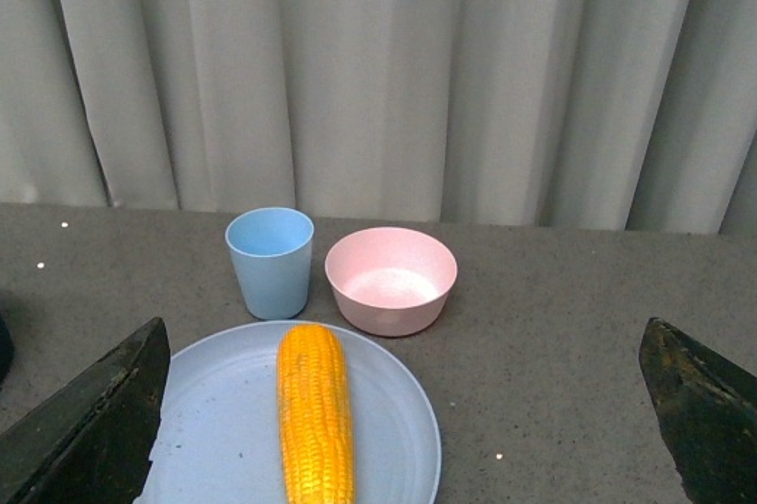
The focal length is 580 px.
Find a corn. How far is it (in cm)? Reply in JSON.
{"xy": [318, 426], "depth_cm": 37.4}
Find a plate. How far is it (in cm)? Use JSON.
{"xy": [223, 458], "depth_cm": 40.4}
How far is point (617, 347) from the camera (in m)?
0.50
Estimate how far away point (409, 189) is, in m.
0.66
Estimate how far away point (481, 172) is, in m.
0.66
